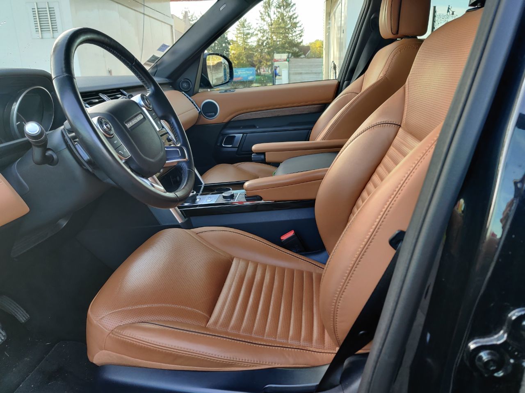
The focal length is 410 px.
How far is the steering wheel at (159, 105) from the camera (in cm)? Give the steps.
Edges: (64, 32), (179, 205)
Real size: about 41.4 cm
Size in pixels = sqrt((179 - 64)^2 + (205 - 32)^2) = 208 px
Depth = focal length * real size / size in pixels = 410 * 41.4 / 208 = 81.6 cm
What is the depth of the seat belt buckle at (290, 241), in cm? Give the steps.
Edges: (288, 231), (300, 253)
Real size: about 6.8 cm
Size in pixels = sqrt((300 - 288)^2 + (253 - 231)^2) = 25 px
Depth = focal length * real size / size in pixels = 410 * 6.8 / 25 = 111.5 cm
